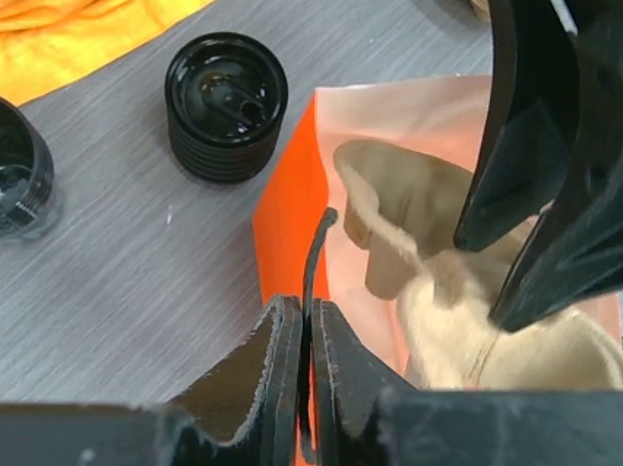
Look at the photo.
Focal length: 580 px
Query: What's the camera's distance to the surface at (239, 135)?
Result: 43 centimeters.
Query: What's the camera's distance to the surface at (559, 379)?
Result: 24 centimeters.
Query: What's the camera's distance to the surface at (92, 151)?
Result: 48 centimeters.
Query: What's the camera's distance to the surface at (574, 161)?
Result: 17 centimeters.
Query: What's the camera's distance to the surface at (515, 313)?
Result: 21 centimeters.
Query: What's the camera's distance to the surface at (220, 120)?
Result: 43 centimeters.
